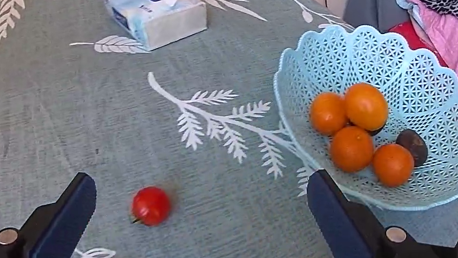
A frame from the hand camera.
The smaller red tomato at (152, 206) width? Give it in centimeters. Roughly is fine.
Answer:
3 centimeters.
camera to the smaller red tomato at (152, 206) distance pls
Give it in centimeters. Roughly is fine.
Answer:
19 centimeters.
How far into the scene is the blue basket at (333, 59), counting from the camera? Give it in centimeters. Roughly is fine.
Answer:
30 centimeters.
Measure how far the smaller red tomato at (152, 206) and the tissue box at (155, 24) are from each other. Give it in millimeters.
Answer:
215 millimeters.
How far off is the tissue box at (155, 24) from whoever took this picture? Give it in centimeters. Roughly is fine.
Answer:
33 centimeters.
